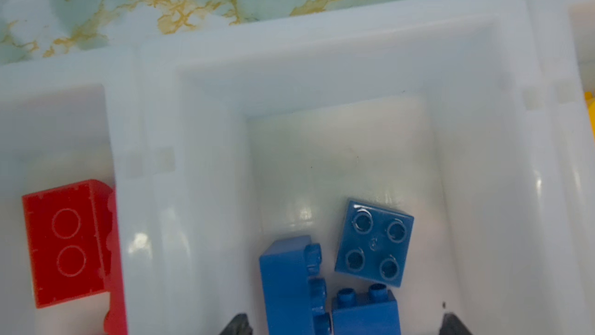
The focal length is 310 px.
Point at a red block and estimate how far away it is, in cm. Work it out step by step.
Pixel: (68, 219)
Opposite edges: (29, 248), (106, 238)
Apparent size = √((106 − 29)² + (248 − 238)²) = 78 px
True size ≈ 3.5 cm
Depth = focal length × true size / apparent size = 310 × 3.5 / 78 = 13.9 cm
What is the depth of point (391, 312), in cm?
14.8
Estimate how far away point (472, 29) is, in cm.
10.0
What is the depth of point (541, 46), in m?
0.096
